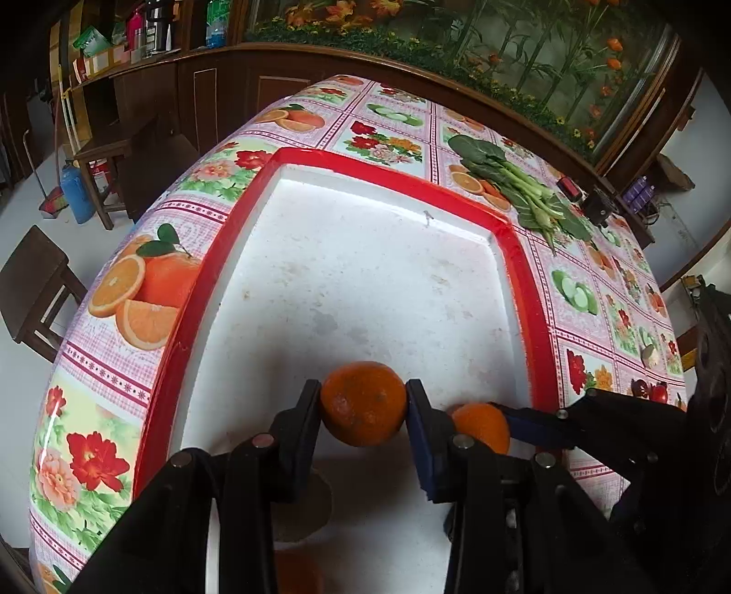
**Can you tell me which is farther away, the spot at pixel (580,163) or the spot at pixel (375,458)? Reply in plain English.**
Comparing how far the spot at pixel (580,163) and the spot at pixel (375,458) are from the camera, the farther is the spot at pixel (580,163).

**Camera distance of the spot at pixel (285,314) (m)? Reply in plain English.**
The distance from the camera to the spot at pixel (285,314) is 0.147 m.

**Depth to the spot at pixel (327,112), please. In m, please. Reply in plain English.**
Looking through the camera, the spot at pixel (327,112) is about 0.284 m away.

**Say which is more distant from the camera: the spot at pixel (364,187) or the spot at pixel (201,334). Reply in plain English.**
Of the spot at pixel (364,187) and the spot at pixel (201,334), the one farther from the camera is the spot at pixel (364,187).

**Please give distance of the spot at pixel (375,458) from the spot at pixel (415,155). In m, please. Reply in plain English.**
The distance of the spot at pixel (375,458) from the spot at pixel (415,155) is about 0.302 m.

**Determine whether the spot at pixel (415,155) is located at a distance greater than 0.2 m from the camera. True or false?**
true

